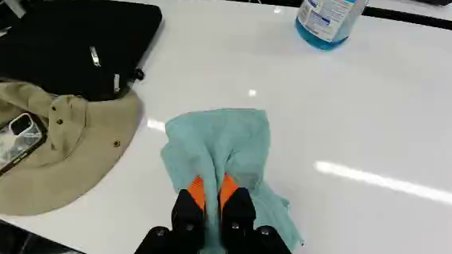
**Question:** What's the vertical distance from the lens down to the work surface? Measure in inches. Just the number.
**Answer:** 11.5

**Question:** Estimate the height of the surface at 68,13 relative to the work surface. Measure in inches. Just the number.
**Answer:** 2.4

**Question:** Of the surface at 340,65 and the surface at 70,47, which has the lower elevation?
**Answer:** surface at 340,65

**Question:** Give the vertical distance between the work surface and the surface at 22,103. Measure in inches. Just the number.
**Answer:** 1.6

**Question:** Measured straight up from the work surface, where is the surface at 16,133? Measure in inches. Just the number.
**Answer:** 0.8

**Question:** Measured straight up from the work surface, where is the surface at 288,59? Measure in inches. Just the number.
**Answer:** 0.0

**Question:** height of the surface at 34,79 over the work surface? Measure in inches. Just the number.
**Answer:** 2.2

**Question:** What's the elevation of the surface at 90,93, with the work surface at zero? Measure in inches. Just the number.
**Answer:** 1.4

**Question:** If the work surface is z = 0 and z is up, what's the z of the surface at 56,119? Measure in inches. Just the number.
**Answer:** 1.1

